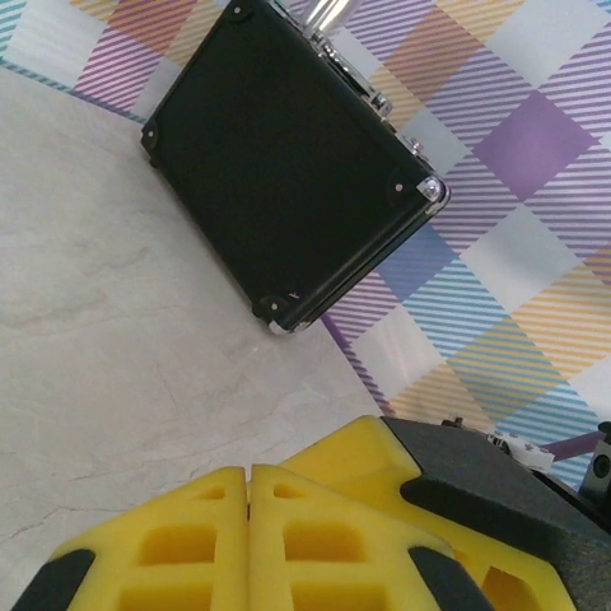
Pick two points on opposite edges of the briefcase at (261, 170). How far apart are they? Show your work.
Physical span ≈ 21.7 cm
Endpoints: (198, 224), (366, 82)
Apparent span = √((366 - 198)² + (224 - 82)²) = 220 px
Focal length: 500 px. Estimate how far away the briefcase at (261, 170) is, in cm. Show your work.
Depth = focal length × physical span / apparent span = 500 × 21.7 / 220 = 49.3 cm
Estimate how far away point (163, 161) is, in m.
0.57
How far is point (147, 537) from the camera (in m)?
0.07
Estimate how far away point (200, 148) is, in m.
0.53
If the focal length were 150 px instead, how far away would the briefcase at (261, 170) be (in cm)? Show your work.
Depth = focal length × physical span / apparent span = 150 × 21.7 / 220 = 14.8 cm
